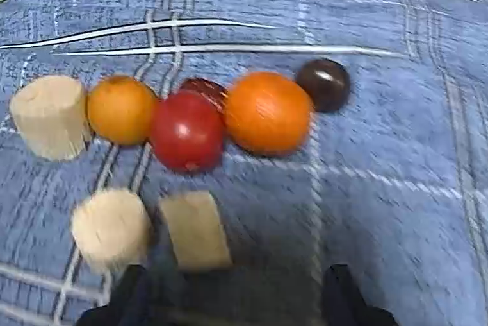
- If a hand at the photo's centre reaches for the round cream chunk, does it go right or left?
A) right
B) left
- B)
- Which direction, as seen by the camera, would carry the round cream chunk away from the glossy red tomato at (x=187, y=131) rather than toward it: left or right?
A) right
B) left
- B)
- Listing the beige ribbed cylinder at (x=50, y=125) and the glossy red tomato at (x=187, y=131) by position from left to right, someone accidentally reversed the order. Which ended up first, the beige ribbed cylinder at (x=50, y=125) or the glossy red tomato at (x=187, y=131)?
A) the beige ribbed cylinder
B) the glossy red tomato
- B)
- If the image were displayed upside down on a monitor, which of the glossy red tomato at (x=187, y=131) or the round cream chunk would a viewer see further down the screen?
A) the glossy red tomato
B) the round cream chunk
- A)
